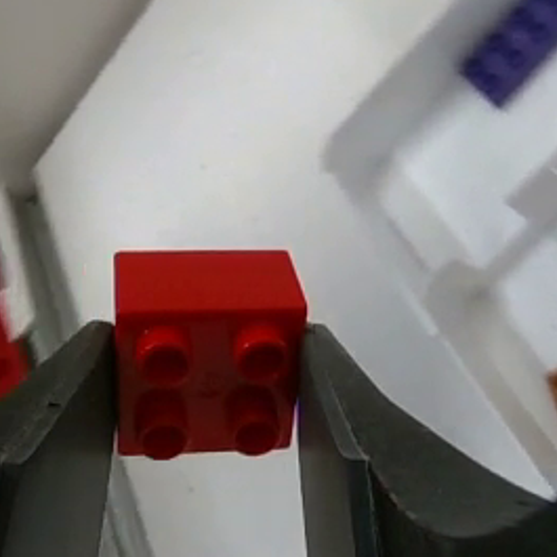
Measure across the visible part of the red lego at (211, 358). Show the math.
Physical size ≈ 3.5 cm
Opposite edges: (209, 253), (213, 451)
Size in the image = √((213 − 209)² + (451 − 253)²) = 198 px
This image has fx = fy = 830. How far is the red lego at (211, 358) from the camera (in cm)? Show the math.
Depth = focal length × physical size ÷ size in the image = 830 × 3.5 ÷ 198 = 14.7 cm
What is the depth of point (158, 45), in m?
0.69
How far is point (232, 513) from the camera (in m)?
0.45
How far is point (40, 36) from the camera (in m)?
0.73
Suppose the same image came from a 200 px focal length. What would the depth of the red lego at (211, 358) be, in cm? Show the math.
Depth = focal length × physical size ÷ size in the image = 200 × 3.5 ÷ 198 = 3.5 cm
